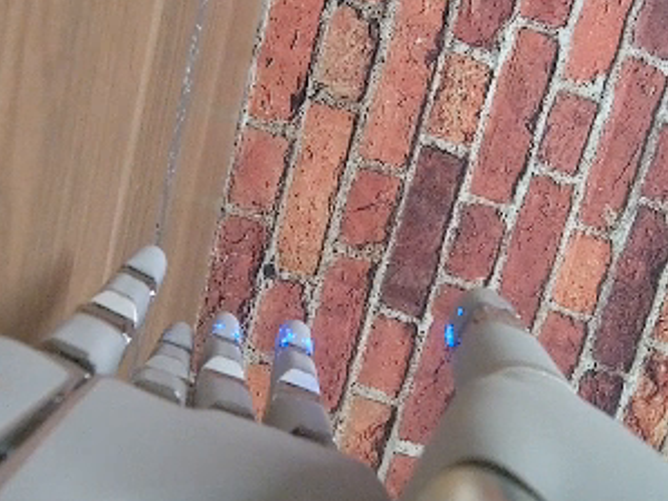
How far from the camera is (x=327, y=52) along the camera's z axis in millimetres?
584

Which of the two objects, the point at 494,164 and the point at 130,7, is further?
the point at 494,164

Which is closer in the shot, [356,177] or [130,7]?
[130,7]

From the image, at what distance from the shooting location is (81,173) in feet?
0.622

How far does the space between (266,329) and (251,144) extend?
20.3 centimetres

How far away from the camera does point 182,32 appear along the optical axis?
287mm

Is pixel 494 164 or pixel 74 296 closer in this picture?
pixel 74 296

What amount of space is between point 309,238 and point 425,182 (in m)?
0.148

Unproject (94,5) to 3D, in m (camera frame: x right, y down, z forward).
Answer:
(-0.086, -0.080, 0.175)

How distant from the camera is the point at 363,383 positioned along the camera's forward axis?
60.9 centimetres

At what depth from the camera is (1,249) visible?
5.63 inches

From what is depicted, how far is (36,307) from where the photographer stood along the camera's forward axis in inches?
6.82

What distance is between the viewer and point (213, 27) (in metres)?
0.355

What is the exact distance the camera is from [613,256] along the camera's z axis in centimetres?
64.1

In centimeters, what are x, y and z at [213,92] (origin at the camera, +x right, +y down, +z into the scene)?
(-9.9, -11.6, 40.0)

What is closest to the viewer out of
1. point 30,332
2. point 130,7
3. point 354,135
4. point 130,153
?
point 30,332

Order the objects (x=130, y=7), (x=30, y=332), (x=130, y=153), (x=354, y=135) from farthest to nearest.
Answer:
(x=354, y=135)
(x=130, y=153)
(x=130, y=7)
(x=30, y=332)

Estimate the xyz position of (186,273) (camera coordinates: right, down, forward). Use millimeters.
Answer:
(-139, 21, 450)

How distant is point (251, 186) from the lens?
1.906 ft

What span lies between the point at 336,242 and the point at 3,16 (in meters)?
0.482

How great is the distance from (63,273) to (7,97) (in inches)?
3.07

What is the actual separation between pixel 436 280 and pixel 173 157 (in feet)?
1.254

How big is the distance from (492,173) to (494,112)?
0.207 ft
